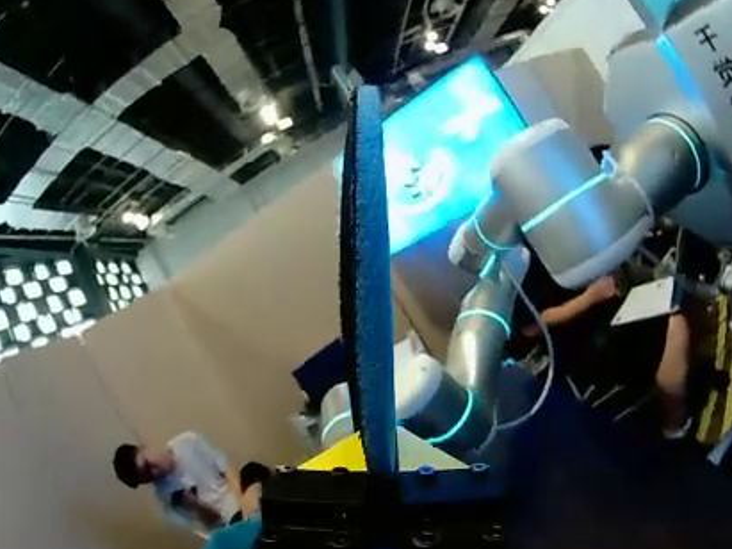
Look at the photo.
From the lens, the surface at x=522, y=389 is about 0.90 m away.
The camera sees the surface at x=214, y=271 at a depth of 2.57 m.
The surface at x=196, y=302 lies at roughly 2.63 m from the camera.
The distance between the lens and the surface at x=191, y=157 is 6.03 m.
